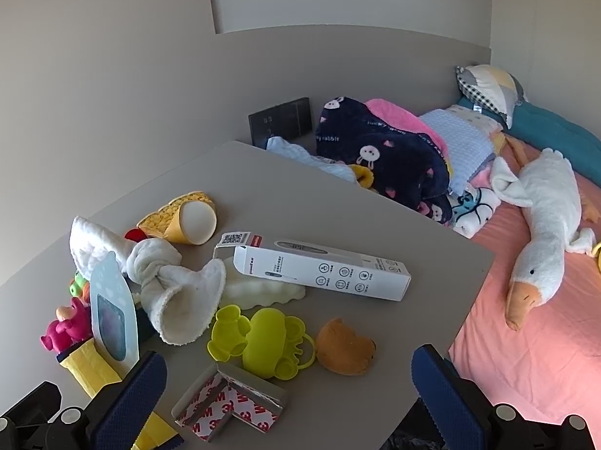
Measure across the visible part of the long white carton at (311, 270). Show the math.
Actual span ≈ 3.5 cm
Edges: (309, 286), (316, 245)
Span in pixels = √((316 - 309)² + (286 - 245)²) = 42 px
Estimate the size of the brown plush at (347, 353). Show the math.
Actual span ≈ 4.4 cm
Edges: (318, 333), (368, 367)
Span in pixels = √((368 - 318)² + (367 - 333)²) = 60 px
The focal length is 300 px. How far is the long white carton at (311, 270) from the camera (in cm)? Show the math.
Distance from the camera = focal length × actual span / span in pixels = 300 × 3.5 / 42 = 25.0 cm
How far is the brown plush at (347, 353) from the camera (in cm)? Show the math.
Distance from the camera = focal length × actual span / span in pixels = 300 × 4.4 / 60 = 22.0 cm
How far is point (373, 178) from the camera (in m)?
0.515
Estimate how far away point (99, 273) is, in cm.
21.7
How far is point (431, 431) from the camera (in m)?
0.678
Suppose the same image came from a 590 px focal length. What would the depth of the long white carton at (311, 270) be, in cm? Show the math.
Distance from the camera = focal length × actual span / span in pixels = 590 × 3.5 / 42 = 49.2 cm
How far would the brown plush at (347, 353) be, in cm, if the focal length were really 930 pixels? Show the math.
Distance from the camera = focal length × actual span / span in pixels = 930 × 4.4 / 60 = 68.2 cm
